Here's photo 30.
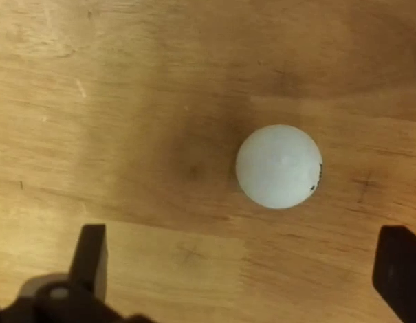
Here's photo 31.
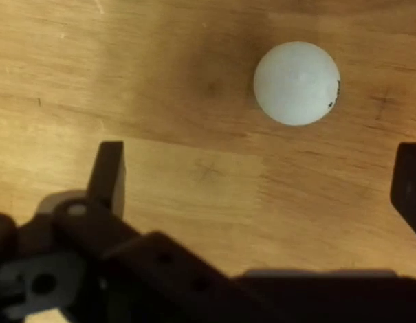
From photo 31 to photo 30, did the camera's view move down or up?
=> Up
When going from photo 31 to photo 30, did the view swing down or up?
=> Up
